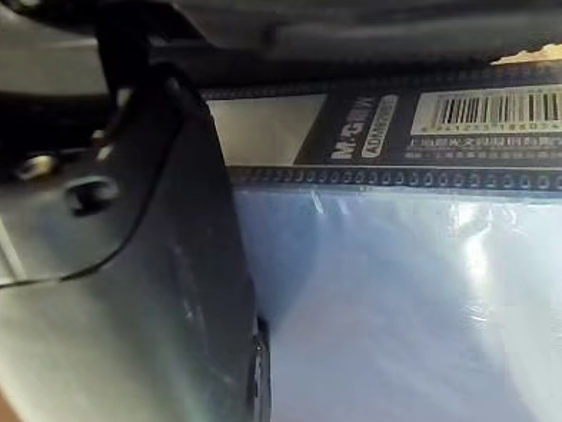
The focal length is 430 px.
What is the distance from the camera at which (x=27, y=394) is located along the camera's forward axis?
0.206 ft

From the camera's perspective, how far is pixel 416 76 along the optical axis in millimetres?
100

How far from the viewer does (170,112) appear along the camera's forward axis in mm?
59

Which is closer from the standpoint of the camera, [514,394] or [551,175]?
[551,175]

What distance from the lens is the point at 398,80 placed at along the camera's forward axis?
0.328 ft

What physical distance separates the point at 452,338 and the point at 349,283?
0.082 feet

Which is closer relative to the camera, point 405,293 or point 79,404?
point 79,404

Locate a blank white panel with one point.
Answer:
(268, 126)

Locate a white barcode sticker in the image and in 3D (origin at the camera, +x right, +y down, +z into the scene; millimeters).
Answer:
(496, 115), at (43, -19, 85)

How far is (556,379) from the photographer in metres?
0.092

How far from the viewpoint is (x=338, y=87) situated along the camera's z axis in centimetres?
10.3

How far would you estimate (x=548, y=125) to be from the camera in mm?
79

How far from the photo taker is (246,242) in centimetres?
9.1

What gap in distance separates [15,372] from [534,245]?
81 millimetres

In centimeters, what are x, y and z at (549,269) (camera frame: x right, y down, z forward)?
(4.6, 1.0, 7.4)

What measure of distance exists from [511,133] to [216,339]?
64 mm

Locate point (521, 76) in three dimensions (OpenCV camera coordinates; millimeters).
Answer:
(52, -29, 93)

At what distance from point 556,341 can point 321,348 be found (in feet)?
0.165
